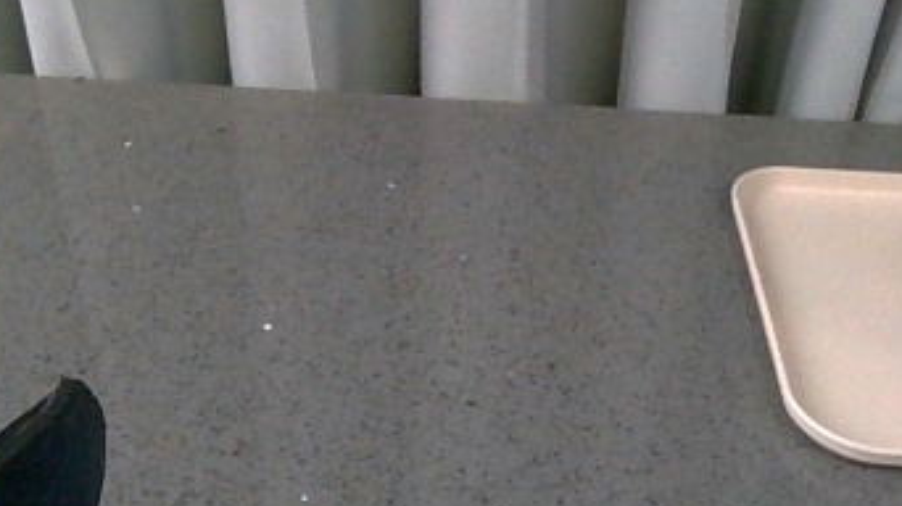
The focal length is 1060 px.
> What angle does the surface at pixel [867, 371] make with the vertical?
90°
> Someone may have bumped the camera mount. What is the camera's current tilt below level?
34°
